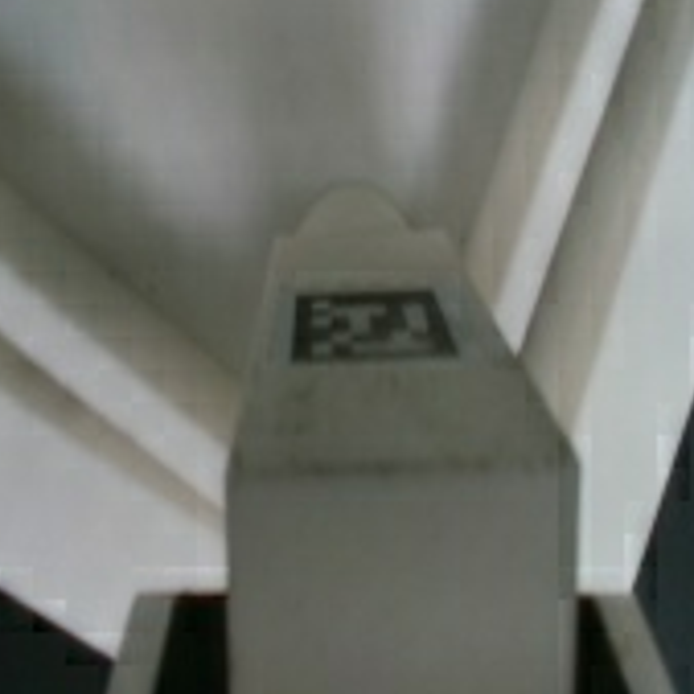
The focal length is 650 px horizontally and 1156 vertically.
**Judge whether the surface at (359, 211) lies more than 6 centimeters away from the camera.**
yes

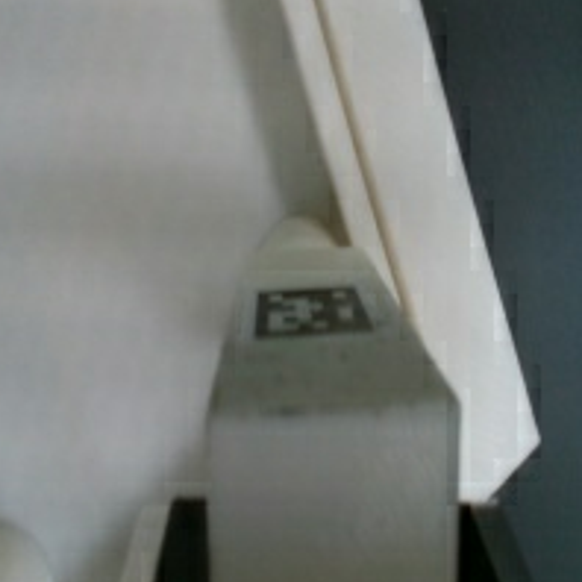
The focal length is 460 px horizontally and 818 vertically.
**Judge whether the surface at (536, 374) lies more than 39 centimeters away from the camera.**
no

